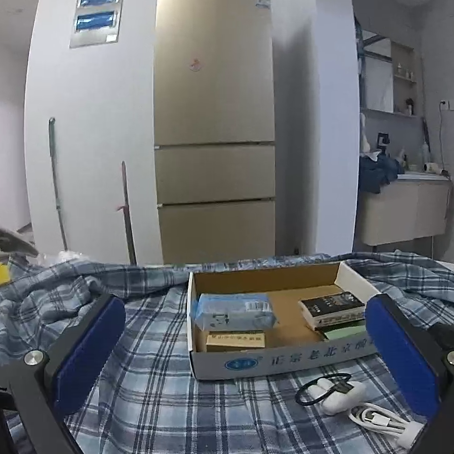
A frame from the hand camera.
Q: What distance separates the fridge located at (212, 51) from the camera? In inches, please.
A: That's 43.8 in.
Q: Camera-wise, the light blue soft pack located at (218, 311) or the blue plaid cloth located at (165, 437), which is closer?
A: The blue plaid cloth is closest.
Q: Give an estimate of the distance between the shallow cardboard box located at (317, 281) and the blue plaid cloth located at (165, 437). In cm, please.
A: Roughly 33.5 cm.
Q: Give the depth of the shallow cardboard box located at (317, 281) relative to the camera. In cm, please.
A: I'd estimate 45.1 cm.
